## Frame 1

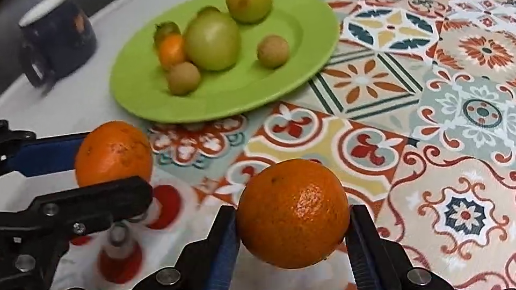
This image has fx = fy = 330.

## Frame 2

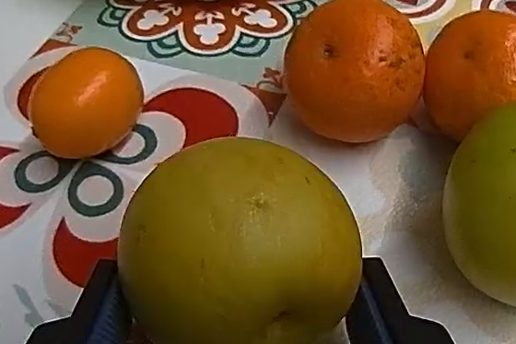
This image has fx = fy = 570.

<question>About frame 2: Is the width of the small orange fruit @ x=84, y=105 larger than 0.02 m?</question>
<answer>yes</answer>
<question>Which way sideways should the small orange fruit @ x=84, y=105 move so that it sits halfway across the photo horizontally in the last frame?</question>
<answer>right</answer>
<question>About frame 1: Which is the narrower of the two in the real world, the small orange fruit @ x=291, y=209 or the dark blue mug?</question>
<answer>the small orange fruit</answer>
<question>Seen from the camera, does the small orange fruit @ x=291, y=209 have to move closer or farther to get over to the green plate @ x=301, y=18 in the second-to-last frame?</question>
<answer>farther</answer>
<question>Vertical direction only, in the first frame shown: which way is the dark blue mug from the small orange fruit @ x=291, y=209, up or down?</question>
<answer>up</answer>
